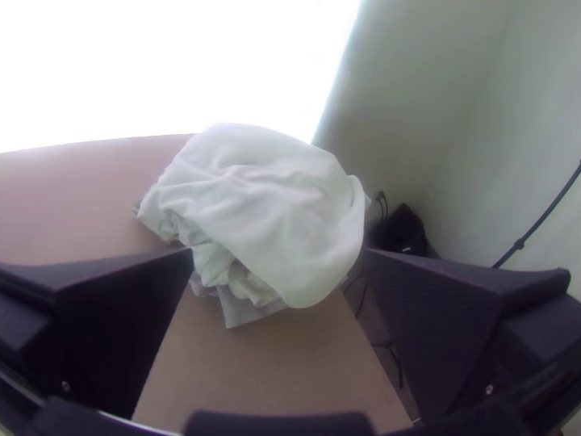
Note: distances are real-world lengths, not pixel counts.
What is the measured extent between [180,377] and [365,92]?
0.976m

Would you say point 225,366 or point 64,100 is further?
point 64,100

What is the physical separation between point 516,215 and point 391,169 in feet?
2.390

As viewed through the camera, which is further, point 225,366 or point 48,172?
point 48,172

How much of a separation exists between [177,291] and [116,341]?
0.038 m

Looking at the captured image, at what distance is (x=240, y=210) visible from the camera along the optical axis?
0.290 metres

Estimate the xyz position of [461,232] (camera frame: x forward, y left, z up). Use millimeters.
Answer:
(1392, -994, -109)

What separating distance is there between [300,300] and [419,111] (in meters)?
1.092

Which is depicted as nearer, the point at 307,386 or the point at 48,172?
the point at 307,386

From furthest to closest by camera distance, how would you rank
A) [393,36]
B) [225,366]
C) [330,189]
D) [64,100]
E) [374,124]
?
1. [374,124]
2. [393,36]
3. [64,100]
4. [330,189]
5. [225,366]

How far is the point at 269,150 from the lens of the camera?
373mm

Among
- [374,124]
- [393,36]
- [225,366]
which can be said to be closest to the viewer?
[225,366]

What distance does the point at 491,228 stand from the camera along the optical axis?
1204mm

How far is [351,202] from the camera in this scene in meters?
0.357

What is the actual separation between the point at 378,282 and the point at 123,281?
8.4 centimetres

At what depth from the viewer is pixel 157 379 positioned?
9.92 inches

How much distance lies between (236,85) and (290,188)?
0.534 metres

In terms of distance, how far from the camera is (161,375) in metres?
0.257

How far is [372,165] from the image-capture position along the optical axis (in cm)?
123.8

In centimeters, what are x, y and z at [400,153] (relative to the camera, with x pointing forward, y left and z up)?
(123.8, -53.4, 29.8)

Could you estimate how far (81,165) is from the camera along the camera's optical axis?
16.42 inches

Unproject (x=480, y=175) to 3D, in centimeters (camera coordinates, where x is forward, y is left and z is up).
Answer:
(120.9, -101.2, 19.2)

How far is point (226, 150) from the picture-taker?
0.368m
